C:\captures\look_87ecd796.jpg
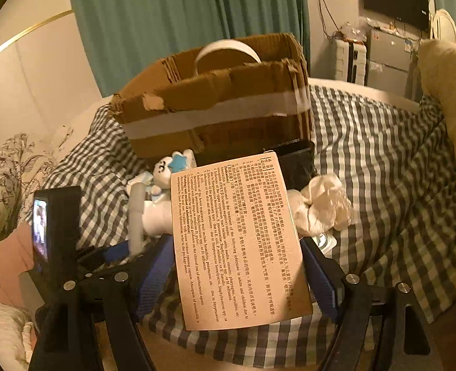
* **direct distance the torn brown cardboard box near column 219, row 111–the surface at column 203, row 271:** 0.176 meters
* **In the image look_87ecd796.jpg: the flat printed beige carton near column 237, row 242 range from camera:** 0.100 meters
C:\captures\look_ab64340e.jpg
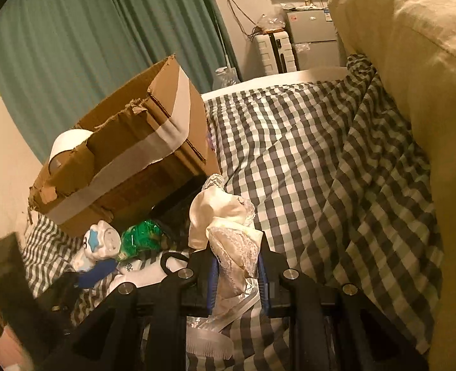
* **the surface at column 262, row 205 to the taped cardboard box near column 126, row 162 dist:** 0.150 meters
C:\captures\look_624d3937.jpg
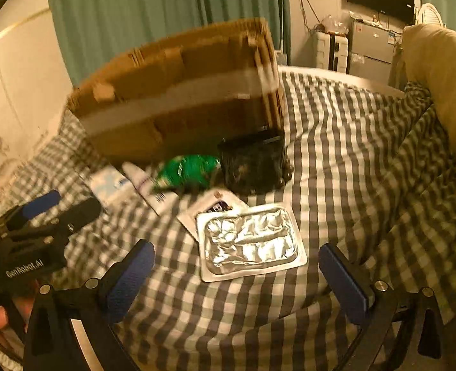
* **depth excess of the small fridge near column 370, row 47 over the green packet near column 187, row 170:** 0.713 meters
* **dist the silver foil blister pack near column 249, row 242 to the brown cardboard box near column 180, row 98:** 0.156 meters
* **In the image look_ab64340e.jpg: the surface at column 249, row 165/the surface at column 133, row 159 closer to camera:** the surface at column 133, row 159
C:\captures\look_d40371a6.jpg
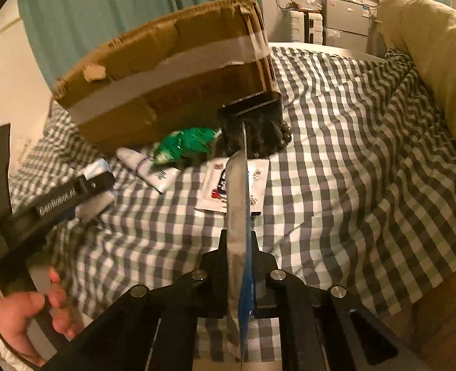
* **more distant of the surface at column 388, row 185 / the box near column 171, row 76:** the box near column 171, row 76
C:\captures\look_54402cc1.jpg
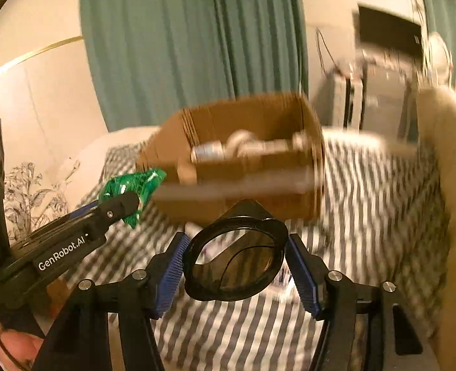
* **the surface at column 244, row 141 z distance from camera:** 0.393 meters
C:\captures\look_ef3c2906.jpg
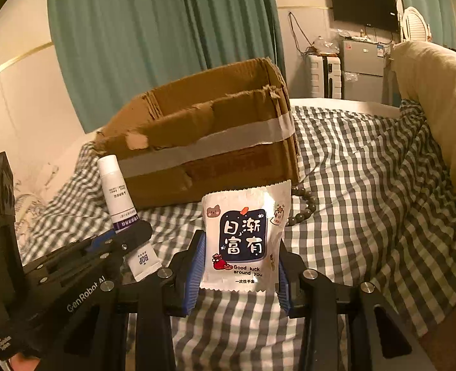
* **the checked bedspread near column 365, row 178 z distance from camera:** 0.234 meters
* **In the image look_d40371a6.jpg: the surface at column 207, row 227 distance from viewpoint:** 0.174 meters
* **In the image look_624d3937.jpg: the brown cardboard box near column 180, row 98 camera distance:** 0.183 meters
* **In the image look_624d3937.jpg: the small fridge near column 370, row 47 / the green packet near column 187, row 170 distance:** 1.704 meters
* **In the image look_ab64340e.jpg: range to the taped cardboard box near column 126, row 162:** 0.181 meters
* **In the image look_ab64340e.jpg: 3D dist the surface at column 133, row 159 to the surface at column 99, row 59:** 1.481 meters
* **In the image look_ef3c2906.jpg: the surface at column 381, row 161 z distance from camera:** 0.236 meters
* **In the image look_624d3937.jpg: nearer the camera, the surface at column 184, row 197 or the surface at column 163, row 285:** the surface at column 163, row 285
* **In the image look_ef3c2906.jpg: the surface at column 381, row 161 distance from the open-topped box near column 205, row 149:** 0.263 meters
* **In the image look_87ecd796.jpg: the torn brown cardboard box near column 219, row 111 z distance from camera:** 0.215 meters
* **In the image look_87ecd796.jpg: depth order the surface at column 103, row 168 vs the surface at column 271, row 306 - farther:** the surface at column 103, row 168
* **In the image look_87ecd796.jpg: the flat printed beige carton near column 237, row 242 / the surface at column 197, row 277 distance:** 0.029 meters
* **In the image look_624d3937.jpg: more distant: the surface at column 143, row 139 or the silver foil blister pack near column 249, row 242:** the surface at column 143, row 139
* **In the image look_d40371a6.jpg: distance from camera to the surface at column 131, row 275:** 0.156 meters
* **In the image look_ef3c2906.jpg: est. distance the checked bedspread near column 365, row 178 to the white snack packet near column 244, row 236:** 0.229 meters
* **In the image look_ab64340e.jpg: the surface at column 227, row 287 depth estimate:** 0.104 meters
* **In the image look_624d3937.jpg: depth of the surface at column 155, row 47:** 0.304 meters
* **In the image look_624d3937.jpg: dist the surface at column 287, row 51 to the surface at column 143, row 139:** 1.854 meters
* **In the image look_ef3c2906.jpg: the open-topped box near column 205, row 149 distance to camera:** 0.223 meters
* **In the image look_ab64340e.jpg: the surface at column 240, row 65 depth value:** 1.660 meters
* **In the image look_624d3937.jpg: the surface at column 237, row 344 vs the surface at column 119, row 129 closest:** the surface at column 237, row 344
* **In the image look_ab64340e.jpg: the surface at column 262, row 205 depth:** 0.209 meters
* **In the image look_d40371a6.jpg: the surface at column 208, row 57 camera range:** 0.163 meters
